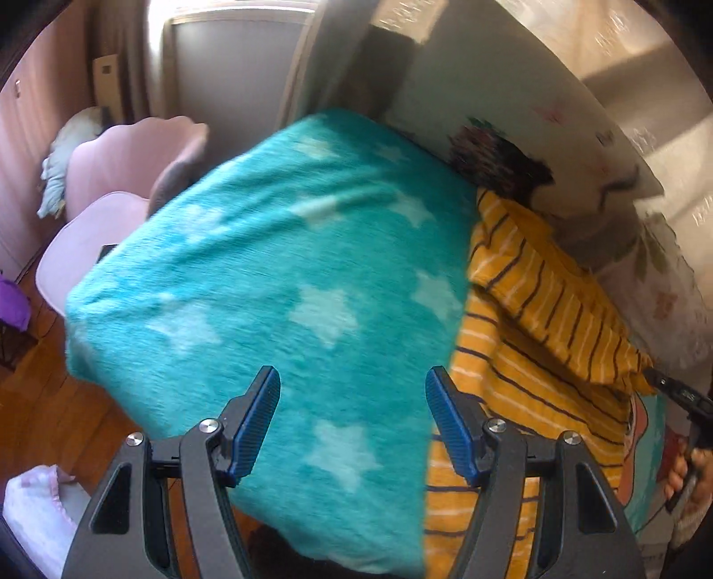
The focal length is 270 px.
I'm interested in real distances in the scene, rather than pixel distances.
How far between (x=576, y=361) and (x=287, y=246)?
1.205ft

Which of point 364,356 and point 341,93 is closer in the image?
point 364,356

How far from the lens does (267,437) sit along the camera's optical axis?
16.9 cm

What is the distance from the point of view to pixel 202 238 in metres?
0.219

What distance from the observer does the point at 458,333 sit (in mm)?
250

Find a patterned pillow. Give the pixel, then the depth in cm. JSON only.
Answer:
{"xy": [557, 146], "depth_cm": 23.0}

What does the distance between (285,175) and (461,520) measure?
37.5cm

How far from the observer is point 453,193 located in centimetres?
35.5

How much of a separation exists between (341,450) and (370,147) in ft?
1.219

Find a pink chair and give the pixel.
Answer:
(112, 195)

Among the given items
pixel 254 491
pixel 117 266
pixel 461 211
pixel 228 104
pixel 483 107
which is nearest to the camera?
pixel 254 491

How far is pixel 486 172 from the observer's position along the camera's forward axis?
340 mm

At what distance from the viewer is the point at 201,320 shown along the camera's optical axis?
0.190m

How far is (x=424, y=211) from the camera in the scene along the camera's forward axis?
1.034ft

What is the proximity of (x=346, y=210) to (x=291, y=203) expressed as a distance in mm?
57

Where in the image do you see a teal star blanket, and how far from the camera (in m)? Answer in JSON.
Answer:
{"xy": [285, 284], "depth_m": 0.225}

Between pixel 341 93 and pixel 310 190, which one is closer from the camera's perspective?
pixel 310 190

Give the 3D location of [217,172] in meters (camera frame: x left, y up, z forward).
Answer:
(0.153, 0.142, 0.259)

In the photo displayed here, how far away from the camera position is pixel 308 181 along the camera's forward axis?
0.924 feet

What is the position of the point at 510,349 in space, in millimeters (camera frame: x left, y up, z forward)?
(-166, -55, 254)
